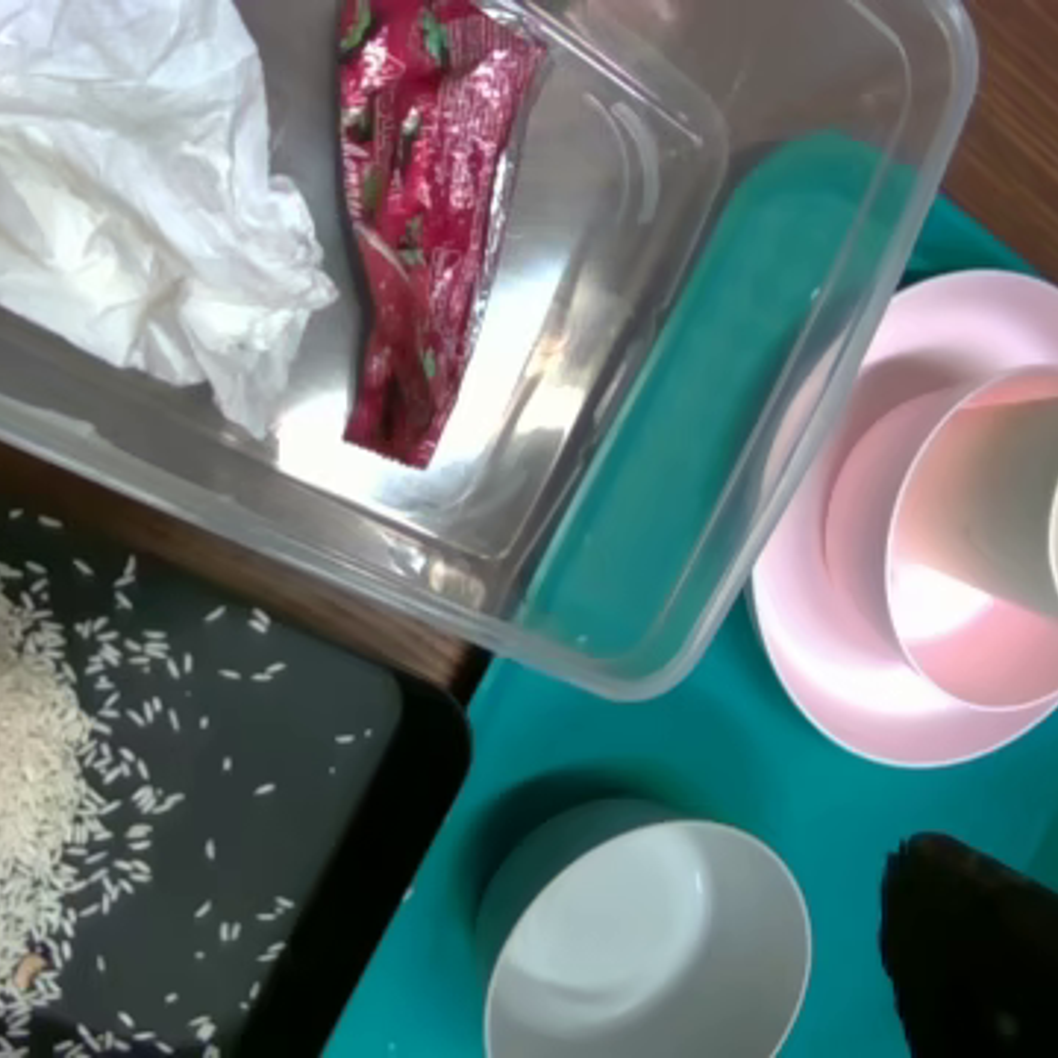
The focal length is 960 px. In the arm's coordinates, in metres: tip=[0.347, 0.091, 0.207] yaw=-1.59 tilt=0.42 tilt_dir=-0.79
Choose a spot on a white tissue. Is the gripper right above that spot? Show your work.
White tissue: pixel (39, 127)
Spot straight below the gripper: (230, 540)
Offset right in the image ≈ -0.047 m
Offset up in the image ≈ 0.109 m
Image right, in the arm's axes = (cos(yaw), sin(yaw)) = (cos(-1.59), sin(-1.59)) = (-0.019, -1.000)
Image up, in the arm's axes = (-sin(yaw), cos(yaw)) = (1.000, -0.019)
Move = offset right × image right + offset up × image up = -0.047 × (-0.019, -1.000) + 0.109 × (1.000, -0.019) = (0.110, 0.045) m
New position = tip + move = (0.347, 0.091) + (0.110, 0.045) = (0.457, 0.136) m
Distance to move = √(0.110² + 0.045²) = 0.119 m
Lined up (within 0.02 m)? 0.119 ≥ 0.02, so no
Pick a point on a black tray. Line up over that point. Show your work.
Black tray: pixel (327, 841)
Spot straight below the gripper: (230, 540)
Offset right in the image ≈ 0.030 m
Offset up in the image ≈ -0.106 m
Image right, in the arm's axes = (cos(yaw), sin(yaw)) = (cos(-1.59), sin(-1.59)) = (-0.019, -1.000)
Image up, in the arm's axes = (-sin(yaw), cos(yaw)) = (1.000, -0.019)
Move = offset right × image right + offset up × image up = 0.030 × (-0.019, -1.000) + (-0.106) × (1.000, -0.019) = (-0.107, -0.028) m
New position = tip + move = (0.347, 0.091) + (-0.107, -0.028) = (0.240, 0.063) m
Distance to move = √((-0.107)² + (-0.028)²) = 0.111 m
Lined up before moving (within 0.02 m)? 0.111 ≥ 0.02, so no
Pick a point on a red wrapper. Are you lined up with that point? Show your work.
Red wrapper: pixel (439, 69)
Spot straight below the gripper: (230, 540)
Offset right in the image ≈ 0.054 m
Offset up in the image ≈ 0.131 m
Image right, in the arm's axes = (cos(yaw), sin(yaw)) = (cos(-1.59), sin(-1.59)) = (-0.019, -1.000)
Image up, in the arm's axes = (-sin(yaw), cos(yaw)) = (1.000, -0.019)
Move = offset right × image right + offset up × image up = 0.054 × (-0.019, -1.000) + 0.131 × (1.000, -0.019) = (0.130, -0.056) m
New position = tip + move = (0.347, 0.091) + (0.130, -0.056) = (0.477, 0.035) m
Distance to move = √(0.130² + (-0.056)²) = 0.142 m
Lined up (within 0.02 m)? 0.142 ≥ 0.02, so no
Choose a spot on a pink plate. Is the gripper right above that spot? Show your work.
Pink plate: pixel (974, 324)
Spot straight below the gripper: (230, 540)
Offset right in the image ≈ 0.269 m
Offset up in the image ≈ 0.071 m
Image right, in the arm's axes = (cos(yaw), sin(yaw)) = (cos(-1.59), sin(-1.59)) = (-0.019, -1.000)
Image up, in the arm's axes = (-sin(yaw), cos(yaw)) = (1.000, -0.019)
Move = offset right × image right + offset up × image up = 0.269 × (-0.019, -1.000) + 0.071 × (1.000, -0.019) = (0.066, -0.270) m
New position = tip + move = (0.347, 0.091) + (0.066, -0.270) = (0.413, -0.179) m
Distance to move = √(0.066² + (-0.270)²) = 0.278 m
Lined up (within 0.02 m)? 0.278 ≥ 0.02, so no
